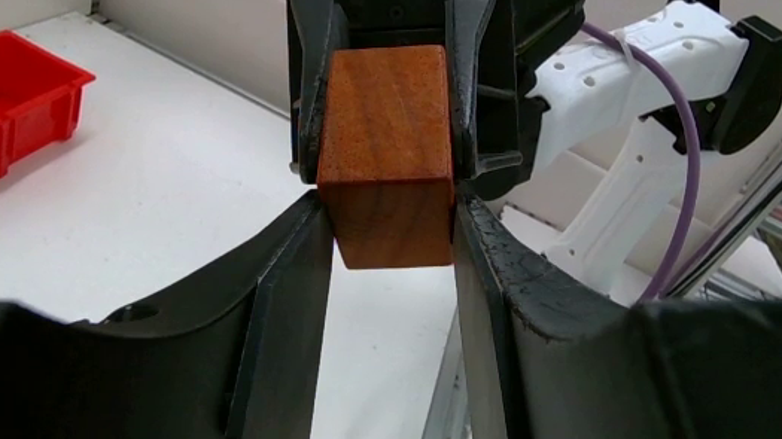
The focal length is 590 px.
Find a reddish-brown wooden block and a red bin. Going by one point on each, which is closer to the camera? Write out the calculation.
Reddish-brown wooden block: at (385, 171), depth: about 12.6 cm
Red bin: at (8, 75), depth: about 65.4 cm
Compare the depths: 12.6 < 65.4
Closer to the camera: reddish-brown wooden block
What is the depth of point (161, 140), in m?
0.734
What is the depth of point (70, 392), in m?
0.043
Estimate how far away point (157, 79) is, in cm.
83.5
